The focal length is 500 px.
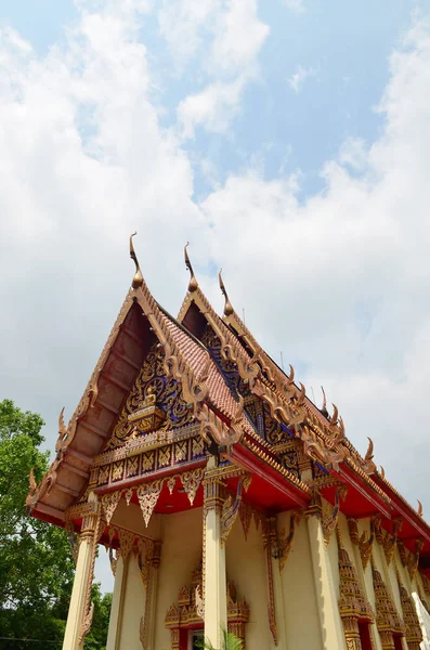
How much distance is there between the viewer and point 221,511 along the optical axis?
241 inches

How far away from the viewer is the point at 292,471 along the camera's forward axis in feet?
24.6

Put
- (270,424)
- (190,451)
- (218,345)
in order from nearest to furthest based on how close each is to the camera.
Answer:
(190,451), (270,424), (218,345)

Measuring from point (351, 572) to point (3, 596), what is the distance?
11.4 metres

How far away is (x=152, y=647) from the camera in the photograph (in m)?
7.88

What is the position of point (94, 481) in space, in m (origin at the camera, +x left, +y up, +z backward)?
(1.85, -2.41, -7.73)

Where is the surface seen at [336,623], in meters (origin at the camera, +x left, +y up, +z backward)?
(-1.53, -3.75, -6.32)

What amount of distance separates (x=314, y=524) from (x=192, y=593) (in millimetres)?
2404

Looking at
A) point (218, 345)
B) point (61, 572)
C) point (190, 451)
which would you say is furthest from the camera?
point (61, 572)

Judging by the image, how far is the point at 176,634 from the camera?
25.3ft

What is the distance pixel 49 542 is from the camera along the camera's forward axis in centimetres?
1460

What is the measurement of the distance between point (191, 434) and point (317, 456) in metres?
1.76

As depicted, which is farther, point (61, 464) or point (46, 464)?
point (46, 464)

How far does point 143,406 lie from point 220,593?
303cm

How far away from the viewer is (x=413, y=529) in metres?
10.1

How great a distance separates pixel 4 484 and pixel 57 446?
319 inches

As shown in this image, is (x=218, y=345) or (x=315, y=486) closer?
(x=315, y=486)

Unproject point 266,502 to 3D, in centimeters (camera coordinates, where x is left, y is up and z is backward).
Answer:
(-74, -252, -714)

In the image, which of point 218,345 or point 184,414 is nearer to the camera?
point 184,414

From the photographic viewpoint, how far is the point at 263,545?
7320mm

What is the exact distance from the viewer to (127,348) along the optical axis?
325 inches

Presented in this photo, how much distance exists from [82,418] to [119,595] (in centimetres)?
328

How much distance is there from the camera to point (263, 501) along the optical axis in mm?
7109
